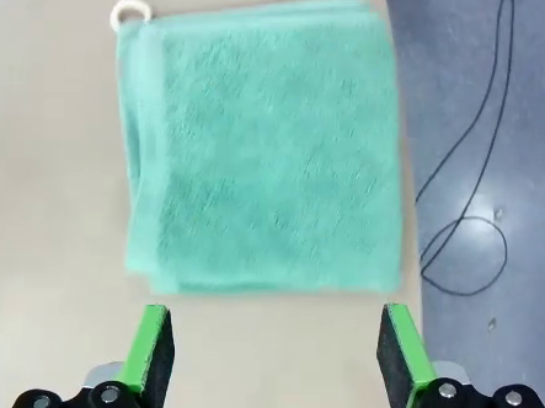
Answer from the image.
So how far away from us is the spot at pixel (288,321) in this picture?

roughly 30.7 centimetres

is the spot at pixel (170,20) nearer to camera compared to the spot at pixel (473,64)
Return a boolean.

true

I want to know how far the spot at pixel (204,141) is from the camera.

roughly 27.0 centimetres

